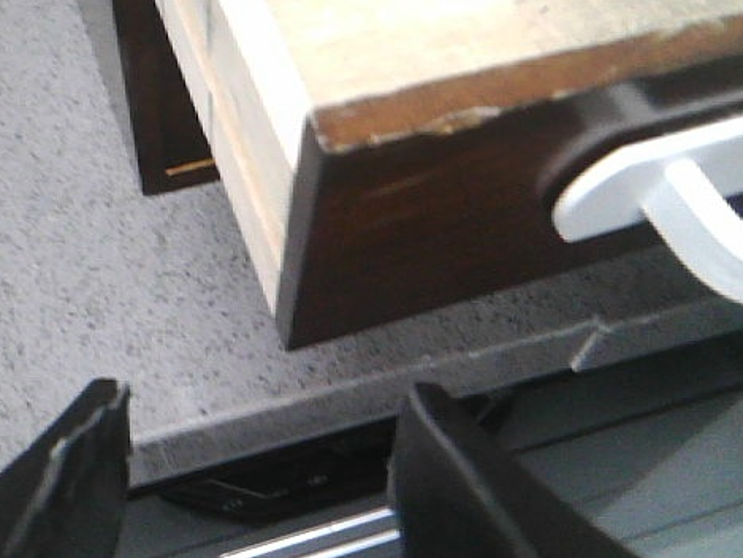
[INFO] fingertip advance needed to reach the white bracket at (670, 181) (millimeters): 53
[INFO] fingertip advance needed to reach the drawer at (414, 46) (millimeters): 148
